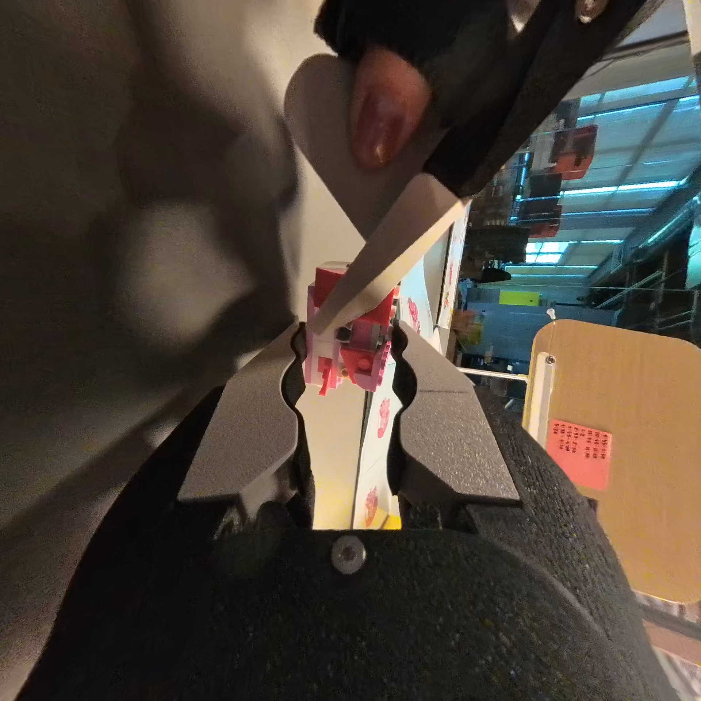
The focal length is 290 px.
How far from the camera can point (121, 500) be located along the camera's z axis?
0.205 feet

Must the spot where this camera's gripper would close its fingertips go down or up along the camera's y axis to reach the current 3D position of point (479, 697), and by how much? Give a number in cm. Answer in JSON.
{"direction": "down", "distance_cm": 5.7}

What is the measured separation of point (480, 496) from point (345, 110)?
0.105 meters

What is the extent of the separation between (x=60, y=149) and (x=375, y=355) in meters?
0.107

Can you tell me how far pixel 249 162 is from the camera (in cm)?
11.3

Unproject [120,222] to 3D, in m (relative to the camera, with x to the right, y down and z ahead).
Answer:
(-0.061, -0.034, 0.079)

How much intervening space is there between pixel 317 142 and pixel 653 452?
561 mm

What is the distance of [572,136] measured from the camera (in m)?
3.076

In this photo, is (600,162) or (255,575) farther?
(600,162)

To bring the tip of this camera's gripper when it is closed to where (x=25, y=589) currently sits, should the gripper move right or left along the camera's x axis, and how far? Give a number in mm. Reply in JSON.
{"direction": "left", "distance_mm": 78}

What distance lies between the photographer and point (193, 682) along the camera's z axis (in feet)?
0.124

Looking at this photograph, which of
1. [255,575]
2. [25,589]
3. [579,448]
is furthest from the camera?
[579,448]

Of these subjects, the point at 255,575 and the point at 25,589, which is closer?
the point at 255,575

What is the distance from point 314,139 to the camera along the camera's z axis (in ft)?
0.282

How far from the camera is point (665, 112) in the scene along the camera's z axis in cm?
319.1

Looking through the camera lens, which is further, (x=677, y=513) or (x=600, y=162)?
(x=600, y=162)

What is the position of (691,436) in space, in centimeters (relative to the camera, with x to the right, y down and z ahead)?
(46.1, 11.6, 39.7)

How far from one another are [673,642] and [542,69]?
3466 mm

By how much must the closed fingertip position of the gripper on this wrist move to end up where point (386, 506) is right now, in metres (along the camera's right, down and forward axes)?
(0.044, 0.205, 0.208)

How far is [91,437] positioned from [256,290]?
7.3cm

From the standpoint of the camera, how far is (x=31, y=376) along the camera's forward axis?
6.7 centimetres

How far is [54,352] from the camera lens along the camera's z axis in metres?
0.070

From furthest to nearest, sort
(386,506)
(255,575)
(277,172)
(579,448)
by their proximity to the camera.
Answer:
(579,448) > (386,506) > (277,172) > (255,575)

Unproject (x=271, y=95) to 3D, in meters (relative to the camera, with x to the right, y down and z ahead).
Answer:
(-0.032, -0.102, 0.118)

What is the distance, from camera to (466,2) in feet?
0.206

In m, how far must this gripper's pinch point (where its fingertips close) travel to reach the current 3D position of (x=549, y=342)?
0.422

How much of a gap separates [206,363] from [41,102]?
2.93 inches
